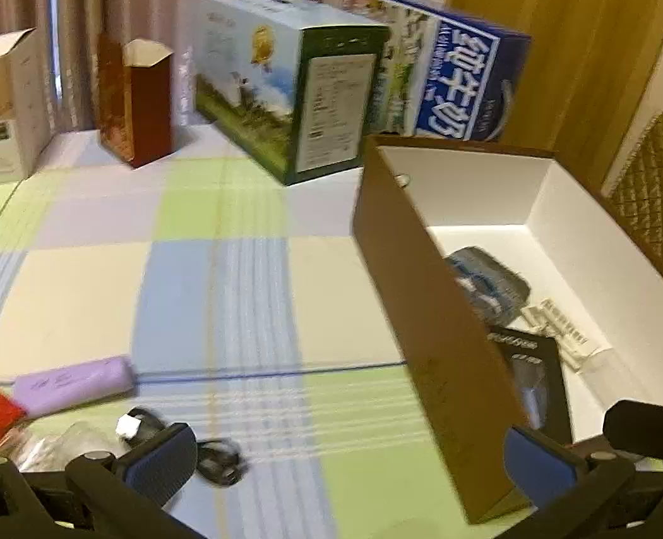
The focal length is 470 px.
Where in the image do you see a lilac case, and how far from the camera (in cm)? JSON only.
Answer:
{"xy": [72, 383], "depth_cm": 31.9}

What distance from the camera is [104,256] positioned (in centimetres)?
45.1

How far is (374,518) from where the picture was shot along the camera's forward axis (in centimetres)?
29.2

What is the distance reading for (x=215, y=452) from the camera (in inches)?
12.15

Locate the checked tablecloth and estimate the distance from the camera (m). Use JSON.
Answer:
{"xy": [236, 290], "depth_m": 0.439}

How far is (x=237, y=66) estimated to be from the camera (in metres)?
0.569

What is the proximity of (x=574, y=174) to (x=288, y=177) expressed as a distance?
13.55 inches

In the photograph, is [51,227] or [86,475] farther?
[51,227]

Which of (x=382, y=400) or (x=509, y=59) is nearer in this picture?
(x=382, y=400)

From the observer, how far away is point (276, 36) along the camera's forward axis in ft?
1.592

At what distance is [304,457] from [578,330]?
0.291 meters

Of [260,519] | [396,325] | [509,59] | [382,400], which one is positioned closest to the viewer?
[260,519]

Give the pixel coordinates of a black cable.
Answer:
[217,462]

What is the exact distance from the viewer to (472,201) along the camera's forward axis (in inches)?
21.28

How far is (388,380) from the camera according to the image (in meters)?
0.386

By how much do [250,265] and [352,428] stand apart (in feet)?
0.653

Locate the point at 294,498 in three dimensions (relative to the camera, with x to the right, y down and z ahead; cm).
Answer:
(-2.7, 15.6, 29.7)

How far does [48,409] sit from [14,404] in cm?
3.0

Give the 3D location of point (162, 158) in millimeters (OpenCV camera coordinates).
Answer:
(-227, -152, 601)

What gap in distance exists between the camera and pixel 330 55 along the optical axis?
490 mm
